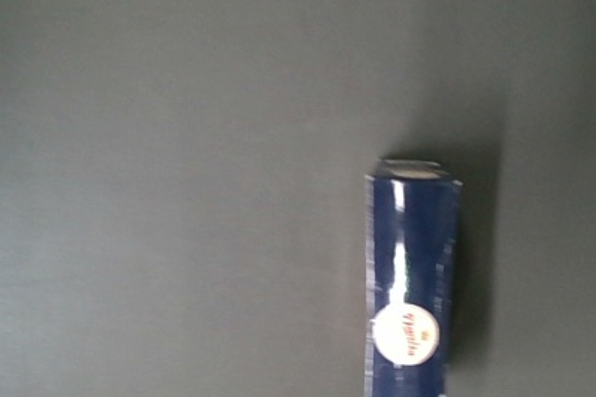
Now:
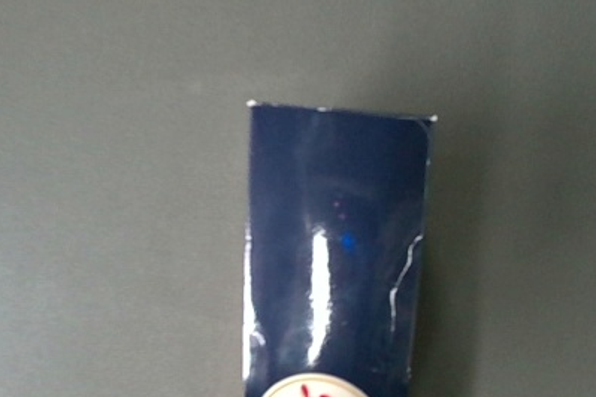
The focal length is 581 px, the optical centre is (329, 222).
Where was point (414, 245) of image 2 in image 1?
moved
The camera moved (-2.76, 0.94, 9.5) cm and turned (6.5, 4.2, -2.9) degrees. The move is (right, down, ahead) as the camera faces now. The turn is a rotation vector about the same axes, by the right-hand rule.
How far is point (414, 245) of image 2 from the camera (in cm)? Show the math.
In image 1: it moved, so can't triangulate
Estimated depth: about 14.8 cm
